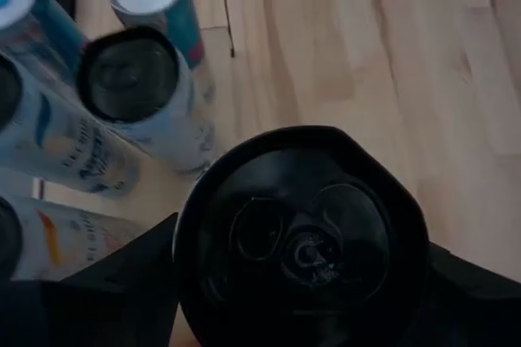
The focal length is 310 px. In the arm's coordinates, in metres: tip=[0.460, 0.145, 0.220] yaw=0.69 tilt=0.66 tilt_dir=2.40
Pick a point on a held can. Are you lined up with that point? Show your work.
Held can: at (298, 231)
Spot straight below the gripper: (280, 231)
Error right in the image ≈ 0.006 m
Error up in the image ≈ -0.006 m
Image right, in the arm's axes = (cos(yaw), sin(yaw)) = (cos(0.69), sin(0.69)) = (0.771, 0.637)
Image up, in the arm's axes = (-sin(yaw), cos(yaw)) = (-0.637, 0.771)
Move = error right × image right + error up × image up = 0.006 × (0.771, 0.637) + (-0.006) × (-0.637, 0.771) = (0.008, -0.001) m
Target = tip + move = (0.460, 0.145) + (0.008, -0.001) = (0.468, 0.144) m
Length of the move = √(0.008² + (-0.001)²) = 0.008 m
Lined up (within 0.02 m)? 0.008 < 0.02, so yes
